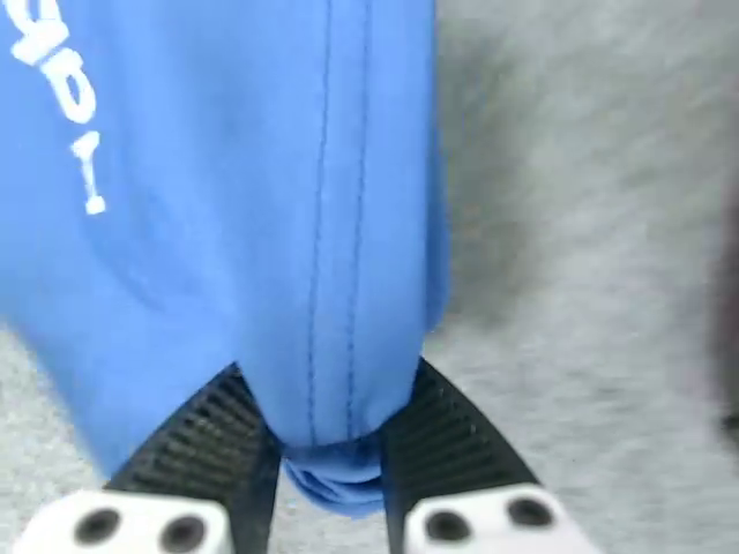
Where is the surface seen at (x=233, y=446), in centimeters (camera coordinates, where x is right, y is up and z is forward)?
(-2.3, -3.1, 9.2)

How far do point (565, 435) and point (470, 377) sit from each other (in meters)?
0.043

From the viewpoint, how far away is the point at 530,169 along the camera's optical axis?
15.0 centimetres

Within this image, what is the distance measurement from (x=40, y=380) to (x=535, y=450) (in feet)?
0.602

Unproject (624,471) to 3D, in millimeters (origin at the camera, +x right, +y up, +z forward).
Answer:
(97, -74, 195)

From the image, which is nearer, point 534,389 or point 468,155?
point 468,155

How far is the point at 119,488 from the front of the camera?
0.263 ft

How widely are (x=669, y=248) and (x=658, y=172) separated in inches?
0.96

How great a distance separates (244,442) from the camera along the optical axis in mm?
93

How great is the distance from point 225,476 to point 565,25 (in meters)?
0.130

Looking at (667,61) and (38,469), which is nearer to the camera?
(667,61)

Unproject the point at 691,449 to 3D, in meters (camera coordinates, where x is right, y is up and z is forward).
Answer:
(0.118, -0.064, 0.189)

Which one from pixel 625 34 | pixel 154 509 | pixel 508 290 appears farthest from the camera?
pixel 508 290

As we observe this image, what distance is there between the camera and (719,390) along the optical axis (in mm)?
178

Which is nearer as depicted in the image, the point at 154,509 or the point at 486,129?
the point at 154,509

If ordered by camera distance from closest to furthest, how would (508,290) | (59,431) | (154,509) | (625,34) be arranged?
(154,509) → (625,34) → (508,290) → (59,431)

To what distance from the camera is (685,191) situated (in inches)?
5.91

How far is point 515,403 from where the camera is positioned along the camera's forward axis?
185mm

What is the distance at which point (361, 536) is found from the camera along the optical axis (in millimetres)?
219

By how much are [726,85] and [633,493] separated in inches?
5.79

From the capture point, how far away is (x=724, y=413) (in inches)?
7.14

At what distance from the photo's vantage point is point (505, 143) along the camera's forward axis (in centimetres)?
14.8
